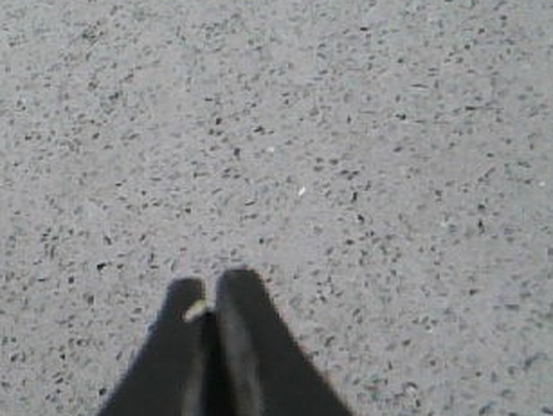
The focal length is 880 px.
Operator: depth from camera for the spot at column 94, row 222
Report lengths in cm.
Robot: 26.8
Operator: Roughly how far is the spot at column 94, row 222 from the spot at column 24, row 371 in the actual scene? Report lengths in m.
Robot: 0.048
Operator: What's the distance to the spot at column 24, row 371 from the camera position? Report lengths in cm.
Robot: 24.4
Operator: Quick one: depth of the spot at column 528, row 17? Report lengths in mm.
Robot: 275
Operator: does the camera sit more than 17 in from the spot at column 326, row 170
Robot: No.
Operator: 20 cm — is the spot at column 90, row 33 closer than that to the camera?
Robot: No.
